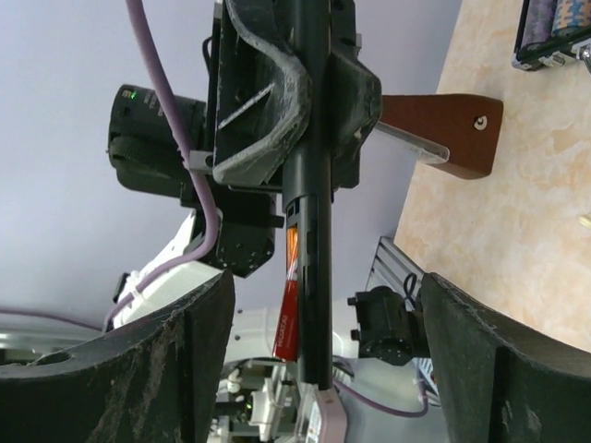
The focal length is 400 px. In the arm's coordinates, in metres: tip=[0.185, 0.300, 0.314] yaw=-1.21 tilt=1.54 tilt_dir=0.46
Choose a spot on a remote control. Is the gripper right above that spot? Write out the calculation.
Remote control: pixel (318, 305)
Where the gripper would land: (327, 279)
Gap right in the image ≈ 0.013 m, after correcting for the viewing angle (in raw pixels, the point is left of the landing spot)
Gap up in the image ≈ -0.017 m
Image right, in the arm's axes = (cos(yaw), sin(yaw)) = (cos(-1.21), sin(-1.21)) = (0.353, -0.936)
Image up, in the arm's axes = (-sin(yaw), cos(yaw)) = (0.936, 0.353)
Move = gap right × image right + gap up × image up = 0.013 × (0.353, -0.936) + (-0.017) × (0.936, 0.353) = (-0.011, -0.018) m
Target = tip + move = (0.185, 0.300) + (-0.011, -0.018) = (0.174, 0.282) m
Distance to move = √((-0.011)² + (-0.018)²) = 0.021 m
Lined up (within 0.02 m)? 0.021 ≥ 0.02, so no
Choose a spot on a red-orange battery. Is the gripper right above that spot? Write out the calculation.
Red-orange battery: pixel (287, 309)
Where the gripper would land: (327, 279)
Gap right in the image ≈ 0.004 m
Gap up in the image ≈ -0.017 m
Image right, in the arm's axes = (cos(yaw), sin(yaw)) = (cos(-1.21), sin(-1.21)) = (0.353, -0.936)
Image up, in the arm's axes = (-sin(yaw), cos(yaw)) = (0.936, 0.353)
Move = gap right × image right + gap up × image up = 0.004 × (0.353, -0.936) + (-0.017) × (0.936, 0.353) = (-0.015, -0.010) m
Target = tip + move = (0.185, 0.300) + (-0.015, -0.010) = (0.170, 0.290) m
Distance to move = √((-0.015)² + (-0.010)²) = 0.018 m
Lined up (within 0.02 m)? 0.018 < 0.02, so yes
